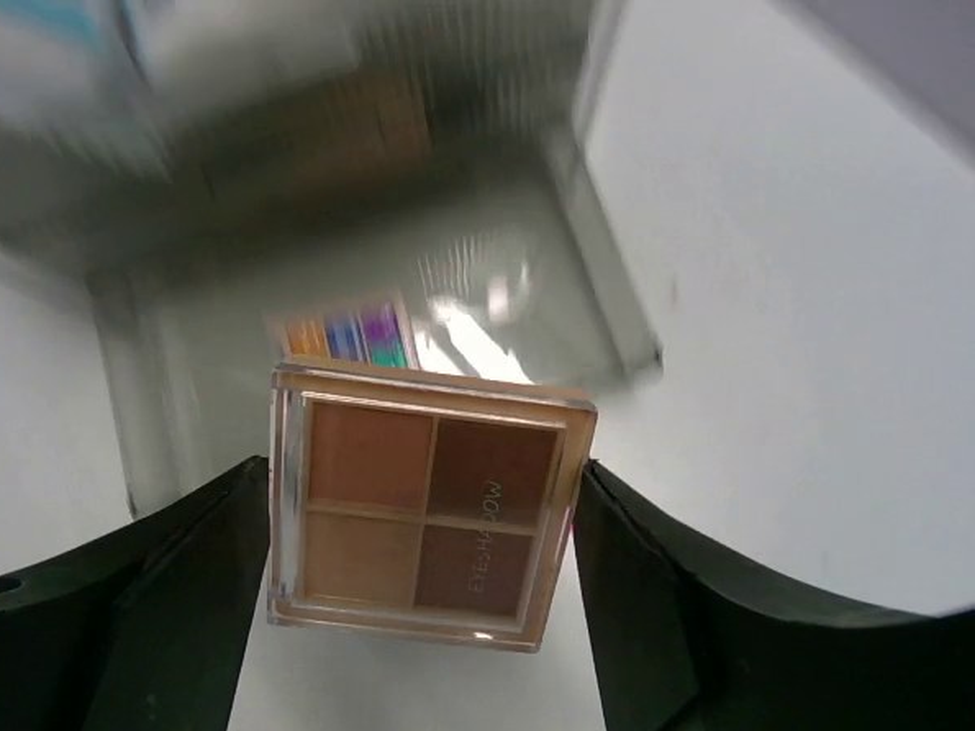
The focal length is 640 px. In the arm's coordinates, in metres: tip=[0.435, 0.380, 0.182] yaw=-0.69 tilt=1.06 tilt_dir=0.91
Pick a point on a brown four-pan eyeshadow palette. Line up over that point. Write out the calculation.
Brown four-pan eyeshadow palette: pixel (426, 508)
Where the gripper would land: (423, 474)
Offset right in the image ≈ 0.001 m
Offset up in the image ≈ -0.008 m
Image right, in the arm's axes = (cos(yaw), sin(yaw)) = (cos(-0.69), sin(-0.69)) = (0.771, -0.637)
Image up, in the arm's axes = (-sin(yaw), cos(yaw)) = (0.637, 0.771)
Move = offset right * image right + offset up * image up = 0.001 * (0.771, -0.637) + (-0.008) * (0.637, 0.771) = (-0.004, -0.007) m
Target = tip + move = (0.435, 0.380) + (-0.004, -0.007) = (0.431, 0.373) m
Length of the move = sqrt((-0.004)^2 + (-0.007)^2) = 0.008 m
Lined up before the move (within 0.02 m)? 0.008 < 0.02, so yes
